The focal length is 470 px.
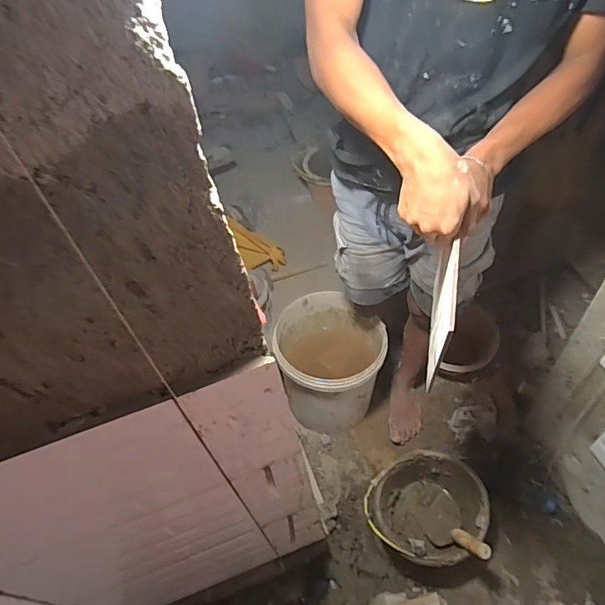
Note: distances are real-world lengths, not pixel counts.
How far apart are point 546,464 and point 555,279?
28.92 inches

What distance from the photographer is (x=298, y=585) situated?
131.0 centimetres

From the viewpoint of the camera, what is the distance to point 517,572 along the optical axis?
1.264 meters

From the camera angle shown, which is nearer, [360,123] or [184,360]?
[184,360]

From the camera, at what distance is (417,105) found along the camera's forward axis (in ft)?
2.362

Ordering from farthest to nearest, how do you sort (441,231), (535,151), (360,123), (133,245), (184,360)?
(535,151), (360,123), (441,231), (184,360), (133,245)

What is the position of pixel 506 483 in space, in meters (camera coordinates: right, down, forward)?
(0.629, 0.558, 1.391)

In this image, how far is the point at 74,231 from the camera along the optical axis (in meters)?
0.339

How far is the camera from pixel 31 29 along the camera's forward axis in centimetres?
25.4

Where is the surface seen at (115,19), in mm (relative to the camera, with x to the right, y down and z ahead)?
(-101, -153, 262)

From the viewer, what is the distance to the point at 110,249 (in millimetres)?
363

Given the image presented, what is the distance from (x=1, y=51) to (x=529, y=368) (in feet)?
5.215

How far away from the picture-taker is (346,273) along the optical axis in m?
1.135

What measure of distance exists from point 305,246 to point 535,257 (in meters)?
0.988

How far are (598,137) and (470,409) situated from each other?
0.877m

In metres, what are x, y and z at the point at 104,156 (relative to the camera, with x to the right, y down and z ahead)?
(-0.129, -0.095, 0.312)

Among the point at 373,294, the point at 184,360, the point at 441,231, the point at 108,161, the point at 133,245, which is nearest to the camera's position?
the point at 108,161

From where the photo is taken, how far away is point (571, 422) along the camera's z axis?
3.957ft

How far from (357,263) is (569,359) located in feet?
1.932

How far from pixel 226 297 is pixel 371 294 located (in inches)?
29.73

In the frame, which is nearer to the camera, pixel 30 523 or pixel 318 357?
pixel 30 523

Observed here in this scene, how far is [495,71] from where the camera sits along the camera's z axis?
27.40 inches

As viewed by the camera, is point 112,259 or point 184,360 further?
point 184,360
